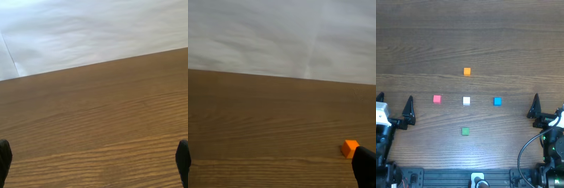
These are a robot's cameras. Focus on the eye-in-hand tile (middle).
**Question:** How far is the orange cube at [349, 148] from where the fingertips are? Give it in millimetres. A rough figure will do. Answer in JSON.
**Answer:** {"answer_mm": 300}

